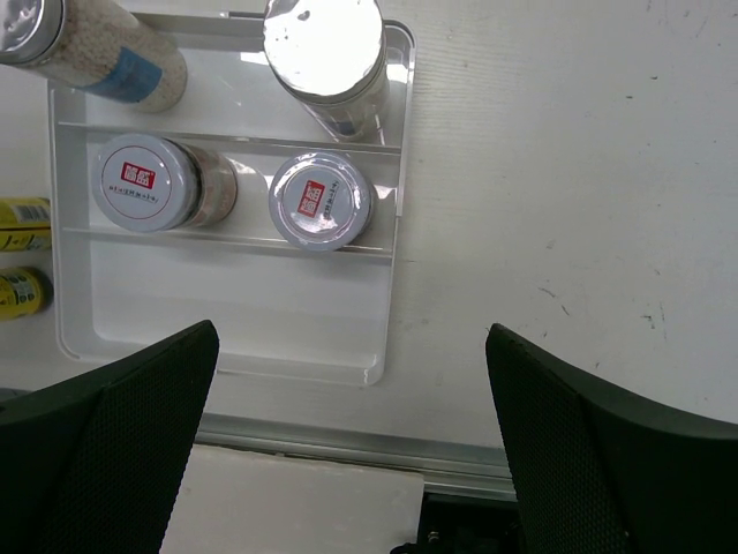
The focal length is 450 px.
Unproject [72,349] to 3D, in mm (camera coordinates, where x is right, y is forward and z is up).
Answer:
(-246, 370, -54)

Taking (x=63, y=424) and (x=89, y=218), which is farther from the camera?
(x=89, y=218)

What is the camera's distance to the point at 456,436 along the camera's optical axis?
0.396 m

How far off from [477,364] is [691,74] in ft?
0.906

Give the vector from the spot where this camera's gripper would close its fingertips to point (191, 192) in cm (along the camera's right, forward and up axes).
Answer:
(-10.6, 13.6, 7.5)

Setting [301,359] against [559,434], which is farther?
[301,359]

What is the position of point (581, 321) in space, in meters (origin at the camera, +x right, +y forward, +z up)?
(0.176, 0.372, -0.031)

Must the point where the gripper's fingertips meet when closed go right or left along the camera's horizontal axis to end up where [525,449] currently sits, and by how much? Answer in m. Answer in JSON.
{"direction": "right", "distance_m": 0.045}

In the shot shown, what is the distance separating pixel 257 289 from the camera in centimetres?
38.3

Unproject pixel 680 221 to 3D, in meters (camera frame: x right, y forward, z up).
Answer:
(0.247, 0.354, 0.050)

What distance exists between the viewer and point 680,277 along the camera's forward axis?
36.1 cm

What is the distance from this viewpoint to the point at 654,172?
350mm

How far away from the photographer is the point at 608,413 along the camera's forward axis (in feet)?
0.251

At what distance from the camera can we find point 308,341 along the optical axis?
0.388m

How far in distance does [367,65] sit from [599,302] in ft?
0.900

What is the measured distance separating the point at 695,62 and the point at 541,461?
37.4 cm

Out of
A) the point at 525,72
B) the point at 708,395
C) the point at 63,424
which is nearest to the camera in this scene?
the point at 63,424

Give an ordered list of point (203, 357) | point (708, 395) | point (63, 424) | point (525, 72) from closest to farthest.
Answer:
point (63, 424), point (203, 357), point (525, 72), point (708, 395)

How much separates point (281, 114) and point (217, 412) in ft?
0.871

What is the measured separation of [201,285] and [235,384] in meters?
0.094

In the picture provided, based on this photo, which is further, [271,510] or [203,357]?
[271,510]

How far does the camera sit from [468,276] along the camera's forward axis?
1.224 feet

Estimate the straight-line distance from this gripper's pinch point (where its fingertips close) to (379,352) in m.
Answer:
0.241

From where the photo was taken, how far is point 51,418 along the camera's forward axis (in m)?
0.074

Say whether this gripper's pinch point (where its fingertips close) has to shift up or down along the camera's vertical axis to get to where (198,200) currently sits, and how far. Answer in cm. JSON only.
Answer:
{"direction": "up", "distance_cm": 7.2}

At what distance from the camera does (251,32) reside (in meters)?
0.336

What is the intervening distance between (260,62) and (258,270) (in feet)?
0.541
